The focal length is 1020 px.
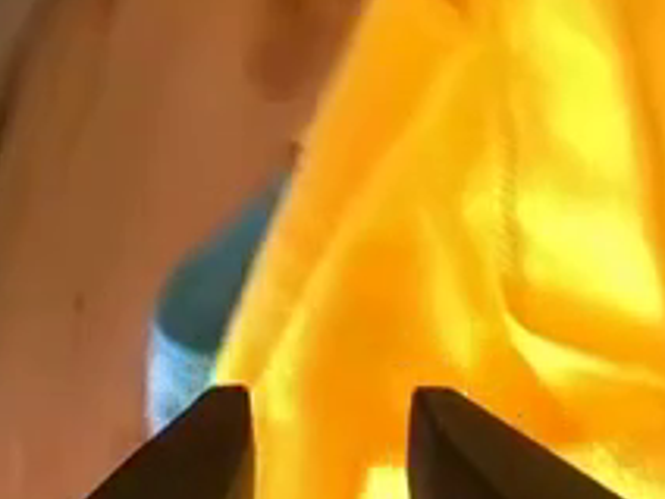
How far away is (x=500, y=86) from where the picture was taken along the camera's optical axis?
0.239m

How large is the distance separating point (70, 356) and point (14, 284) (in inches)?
0.92

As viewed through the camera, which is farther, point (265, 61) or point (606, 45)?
point (265, 61)

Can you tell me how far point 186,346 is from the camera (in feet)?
0.777

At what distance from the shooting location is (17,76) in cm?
26.1

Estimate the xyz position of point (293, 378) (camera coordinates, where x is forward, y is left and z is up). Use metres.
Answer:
(0.221, 0.009, -0.028)

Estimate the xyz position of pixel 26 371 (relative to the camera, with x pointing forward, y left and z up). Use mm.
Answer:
(247, 76, -30)

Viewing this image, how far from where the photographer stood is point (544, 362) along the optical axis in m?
0.223

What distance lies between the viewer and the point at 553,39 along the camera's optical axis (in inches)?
9.41

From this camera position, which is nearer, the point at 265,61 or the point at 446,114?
the point at 446,114

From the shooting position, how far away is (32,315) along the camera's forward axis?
25.0cm

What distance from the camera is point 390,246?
0.231 metres

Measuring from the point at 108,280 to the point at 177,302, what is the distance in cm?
2.1

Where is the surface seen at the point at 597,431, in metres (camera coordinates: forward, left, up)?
(0.212, -0.054, -0.037)

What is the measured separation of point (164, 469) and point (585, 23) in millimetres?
186

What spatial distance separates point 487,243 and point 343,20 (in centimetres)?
8.0

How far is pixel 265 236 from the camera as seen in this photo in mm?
253

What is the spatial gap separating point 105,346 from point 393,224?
0.079 m

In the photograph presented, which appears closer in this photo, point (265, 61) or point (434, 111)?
point (434, 111)

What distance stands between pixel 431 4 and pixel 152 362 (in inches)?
4.32

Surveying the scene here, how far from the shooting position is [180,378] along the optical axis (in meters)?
0.236
